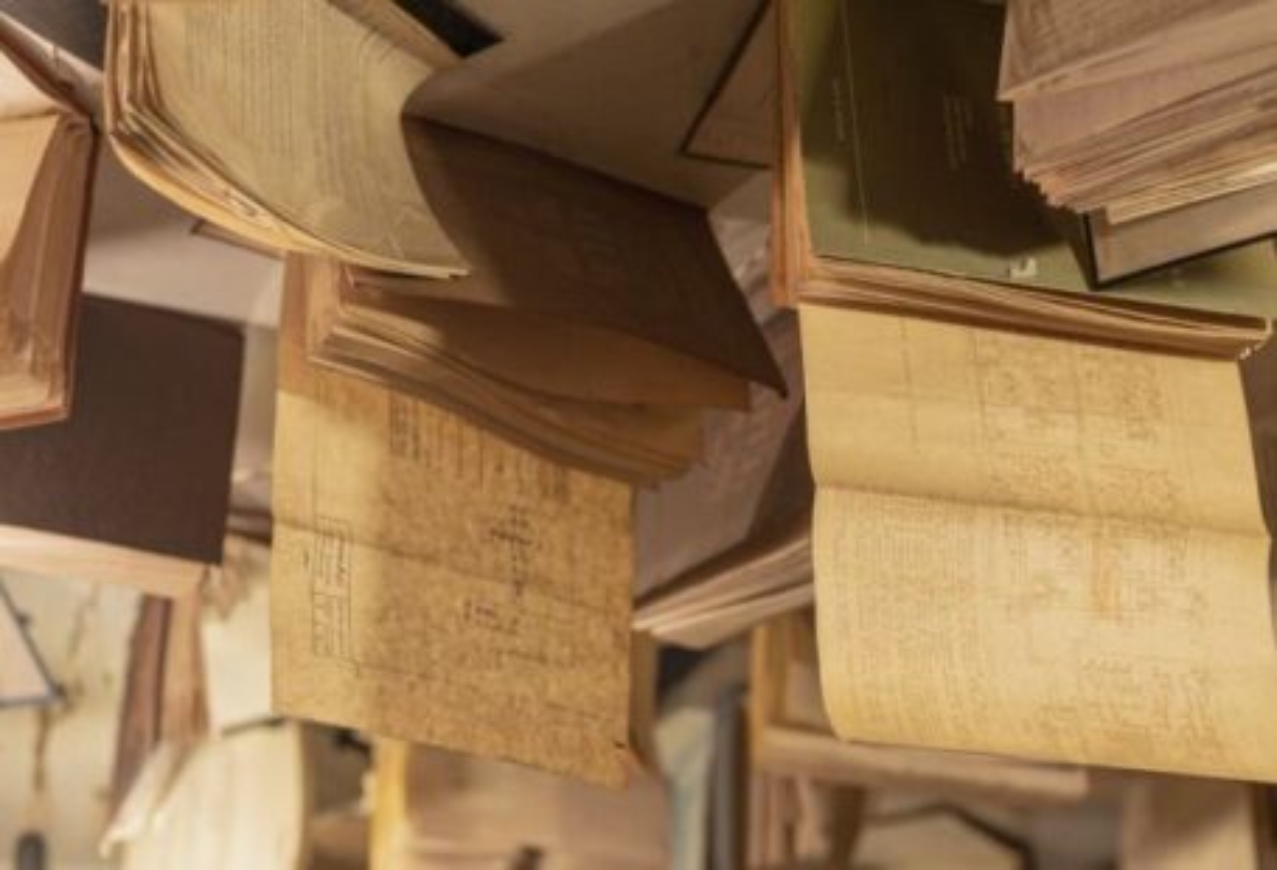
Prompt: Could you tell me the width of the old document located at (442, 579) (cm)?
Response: 20.7 cm.

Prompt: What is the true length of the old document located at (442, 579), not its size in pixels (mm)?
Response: 290 mm.

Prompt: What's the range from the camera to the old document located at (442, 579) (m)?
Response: 1.740 m.

